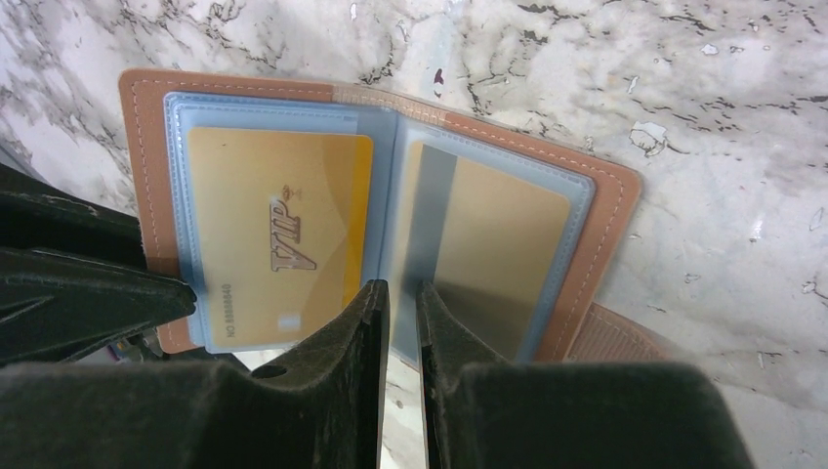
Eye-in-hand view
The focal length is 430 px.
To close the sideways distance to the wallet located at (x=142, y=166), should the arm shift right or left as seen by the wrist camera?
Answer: left
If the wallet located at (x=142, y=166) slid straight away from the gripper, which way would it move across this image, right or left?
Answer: left
